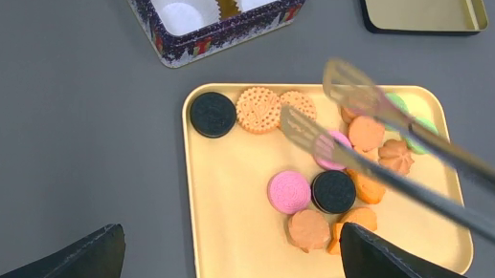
Would moving the gripper to the right take it away from the cookies located at (289, 191)?
(A) Yes
(B) No
B
In the wrist camera image, does the lone black cookie located at (213, 114) need to be moved right or left to be at the cookies located at (289, 191)?
(A) left
(B) right
B
As seen in the frame, should the lone black cookie located at (213, 114) be carried up or down to reach the cookies located at (289, 191)?
(A) up
(B) down
B
Will moving the gripper forward by 29 centimeters undershoot the cookies located at (289, 191) at the fingertips?
(A) Yes
(B) No
B
